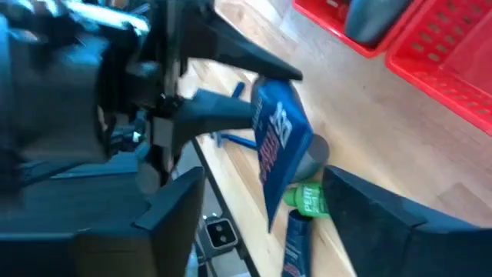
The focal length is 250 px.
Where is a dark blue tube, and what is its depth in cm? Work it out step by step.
Position in the image: (296, 256)
Edge pixels: (285, 243), (310, 243)
Size in the image = 310 - 285 = 25 px
Actual size: about 2.9 cm
Depth = focal length * actual size / size in the image = 250 * 2.9 / 25 = 29.0 cm
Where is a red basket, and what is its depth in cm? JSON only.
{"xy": [440, 54], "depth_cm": 18.7}
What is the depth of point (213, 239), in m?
0.374
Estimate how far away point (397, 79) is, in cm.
22.1
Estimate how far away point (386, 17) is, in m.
0.174
